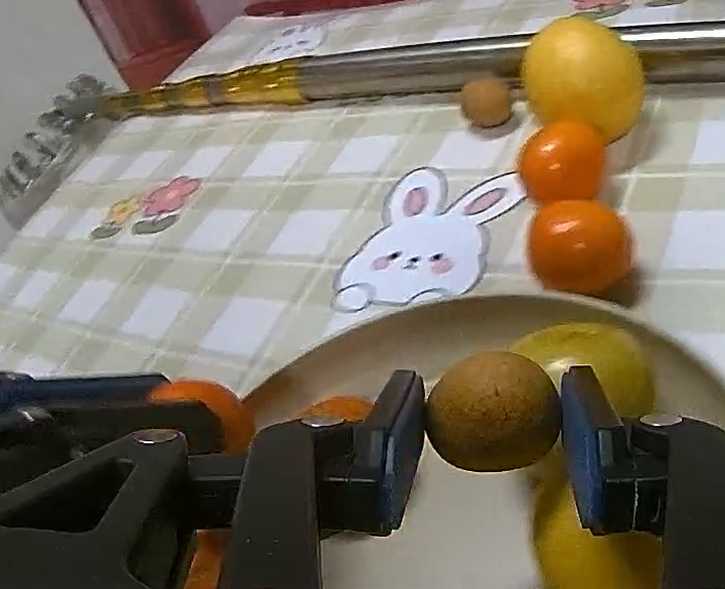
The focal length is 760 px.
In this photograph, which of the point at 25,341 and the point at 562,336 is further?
the point at 25,341

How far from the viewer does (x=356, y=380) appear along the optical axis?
0.289m

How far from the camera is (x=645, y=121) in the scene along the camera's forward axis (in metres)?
0.354

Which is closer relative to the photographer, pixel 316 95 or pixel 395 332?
pixel 395 332

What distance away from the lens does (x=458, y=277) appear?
1.088ft

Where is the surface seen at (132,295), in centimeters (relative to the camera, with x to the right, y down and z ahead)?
(-13.5, 0.2, 43.8)

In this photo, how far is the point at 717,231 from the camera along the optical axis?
11.14 inches

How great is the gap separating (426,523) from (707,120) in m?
0.230

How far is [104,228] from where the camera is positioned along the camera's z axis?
20.48 inches

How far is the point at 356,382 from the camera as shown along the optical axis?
289 mm

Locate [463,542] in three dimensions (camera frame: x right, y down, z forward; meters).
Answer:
(0.030, 0.079, 0.235)

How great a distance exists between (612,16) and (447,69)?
0.387 ft

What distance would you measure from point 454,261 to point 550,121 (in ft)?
0.257

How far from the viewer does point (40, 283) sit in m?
0.501

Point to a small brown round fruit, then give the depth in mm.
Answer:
(492, 409), 126 mm

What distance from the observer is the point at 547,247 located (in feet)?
0.902

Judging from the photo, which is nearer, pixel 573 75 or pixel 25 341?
pixel 573 75

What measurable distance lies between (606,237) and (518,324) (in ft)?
0.151
